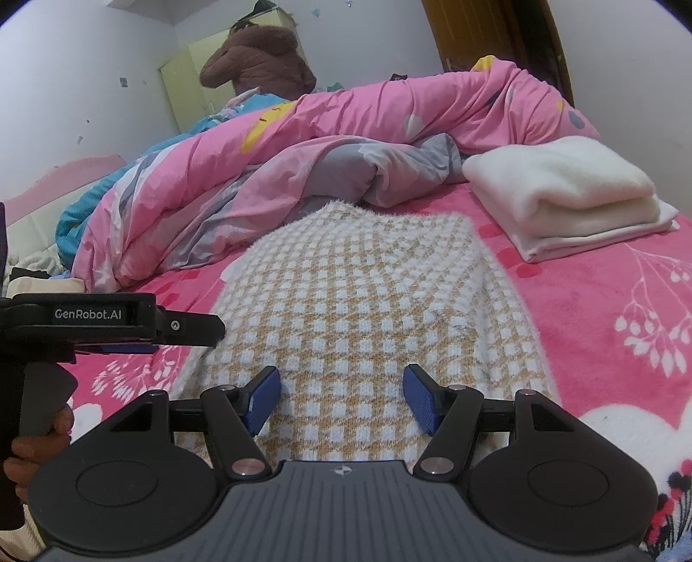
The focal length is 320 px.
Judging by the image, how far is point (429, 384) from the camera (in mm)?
106

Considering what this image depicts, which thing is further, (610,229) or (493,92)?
(493,92)

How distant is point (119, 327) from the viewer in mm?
107

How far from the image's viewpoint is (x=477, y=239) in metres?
0.247

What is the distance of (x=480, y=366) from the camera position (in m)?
0.143

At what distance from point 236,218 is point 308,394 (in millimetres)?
506

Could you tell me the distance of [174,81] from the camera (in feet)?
6.040

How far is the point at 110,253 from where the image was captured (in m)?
0.588

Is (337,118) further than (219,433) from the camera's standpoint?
Yes

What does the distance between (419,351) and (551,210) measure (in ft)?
0.825

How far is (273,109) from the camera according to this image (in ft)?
1.965

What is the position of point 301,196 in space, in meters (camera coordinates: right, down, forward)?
(-0.072, -0.180, 0.561)

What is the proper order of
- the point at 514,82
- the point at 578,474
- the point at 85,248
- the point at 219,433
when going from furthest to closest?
the point at 85,248 → the point at 514,82 → the point at 219,433 → the point at 578,474

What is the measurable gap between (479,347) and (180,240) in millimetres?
647

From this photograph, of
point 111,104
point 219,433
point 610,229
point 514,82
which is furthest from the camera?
point 111,104

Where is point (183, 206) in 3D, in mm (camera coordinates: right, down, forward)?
(-335, -189, 607)

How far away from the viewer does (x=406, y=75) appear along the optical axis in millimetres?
2045

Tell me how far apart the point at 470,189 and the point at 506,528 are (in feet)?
1.831

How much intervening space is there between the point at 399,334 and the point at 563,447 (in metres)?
0.116

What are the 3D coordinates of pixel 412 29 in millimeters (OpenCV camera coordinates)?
(557, -2093, 1836)

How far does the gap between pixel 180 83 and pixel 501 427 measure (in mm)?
2740

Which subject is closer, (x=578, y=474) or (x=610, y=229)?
(x=578, y=474)

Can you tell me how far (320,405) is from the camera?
14.7cm
